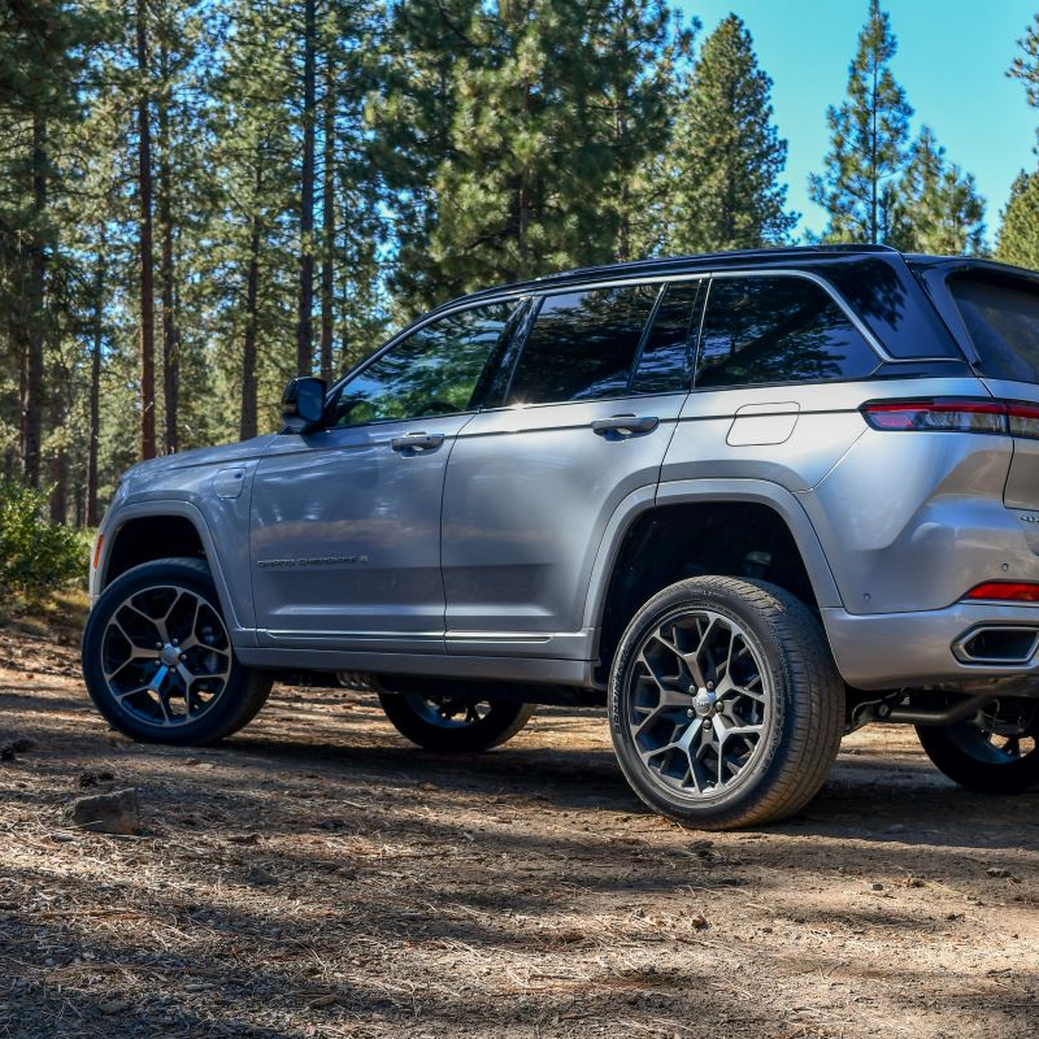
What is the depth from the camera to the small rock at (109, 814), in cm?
419.1
